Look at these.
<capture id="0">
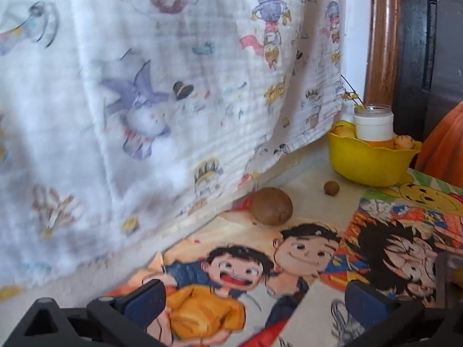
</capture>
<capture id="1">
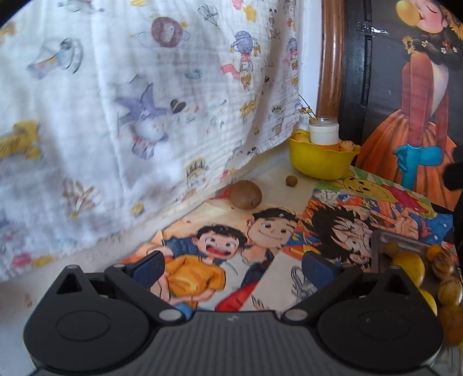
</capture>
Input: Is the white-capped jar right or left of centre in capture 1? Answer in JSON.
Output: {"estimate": "right"}
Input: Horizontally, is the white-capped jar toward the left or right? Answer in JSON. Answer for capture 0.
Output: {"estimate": "right"}
